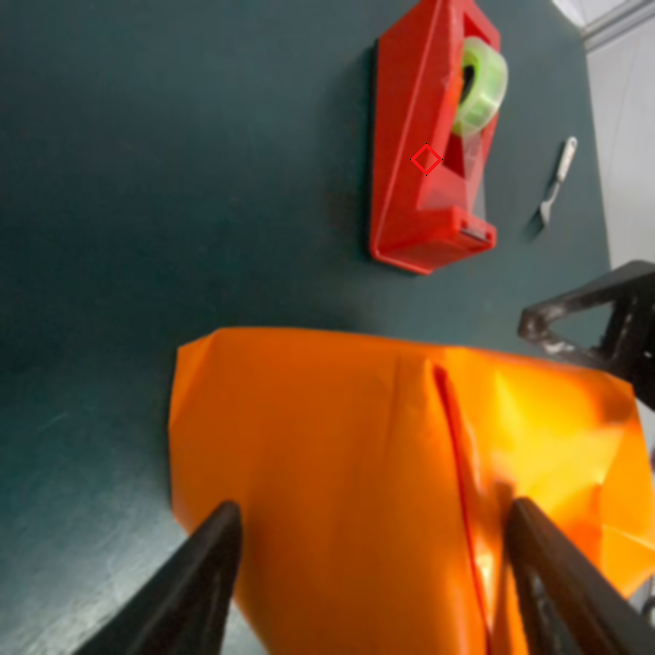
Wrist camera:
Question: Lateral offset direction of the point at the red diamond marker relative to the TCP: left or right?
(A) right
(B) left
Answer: (A)

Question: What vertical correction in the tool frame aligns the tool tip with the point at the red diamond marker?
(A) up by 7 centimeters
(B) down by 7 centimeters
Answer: (A)

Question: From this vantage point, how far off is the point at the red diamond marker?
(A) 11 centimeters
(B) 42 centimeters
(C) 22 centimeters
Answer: (C)

